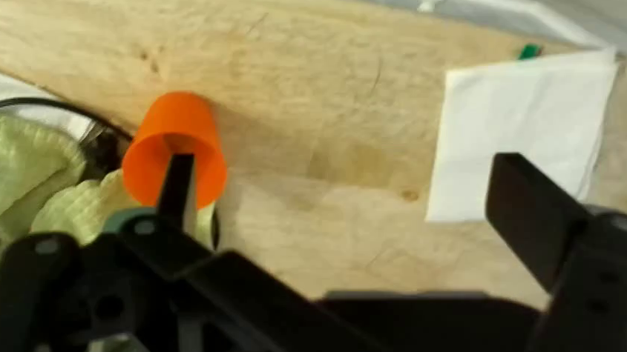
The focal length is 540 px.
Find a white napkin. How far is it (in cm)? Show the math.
Location: (521, 130)
Edge pixels: (436, 145), (603, 128)
Size in pixels = sqrt((603 - 436)^2 + (145 - 128)^2) = 168 px
Actual size: about 16.0 cm
Depth = focal length * actual size / size in pixels = 540 * 16.0 / 168 = 51.4 cm
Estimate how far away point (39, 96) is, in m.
0.454
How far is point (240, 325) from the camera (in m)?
0.082
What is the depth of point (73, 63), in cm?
44.6
